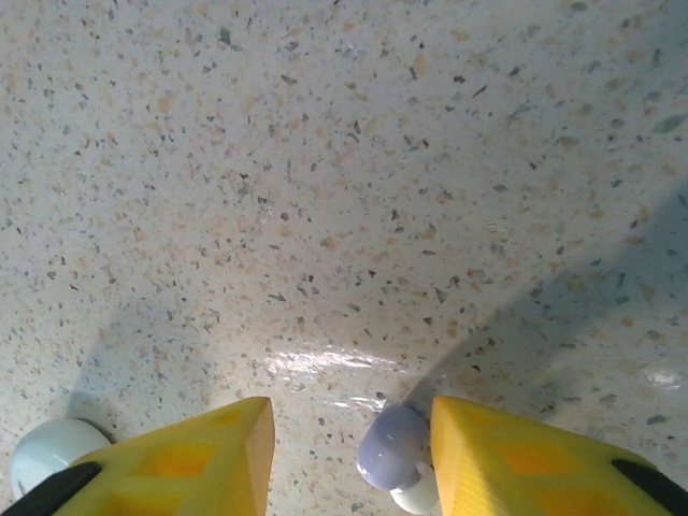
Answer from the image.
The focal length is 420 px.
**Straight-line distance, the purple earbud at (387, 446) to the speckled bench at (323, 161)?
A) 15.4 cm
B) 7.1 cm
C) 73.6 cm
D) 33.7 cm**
B) 7.1 cm

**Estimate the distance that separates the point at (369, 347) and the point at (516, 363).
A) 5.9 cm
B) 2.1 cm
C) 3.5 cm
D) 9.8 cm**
C) 3.5 cm

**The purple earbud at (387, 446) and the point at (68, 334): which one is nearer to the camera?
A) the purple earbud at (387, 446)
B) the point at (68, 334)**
A) the purple earbud at (387, 446)

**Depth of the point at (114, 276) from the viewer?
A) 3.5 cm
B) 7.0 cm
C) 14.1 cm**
C) 14.1 cm

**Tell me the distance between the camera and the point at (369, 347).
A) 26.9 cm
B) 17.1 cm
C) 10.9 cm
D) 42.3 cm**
C) 10.9 cm

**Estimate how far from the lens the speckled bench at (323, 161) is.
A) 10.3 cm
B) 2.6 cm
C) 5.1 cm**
A) 10.3 cm

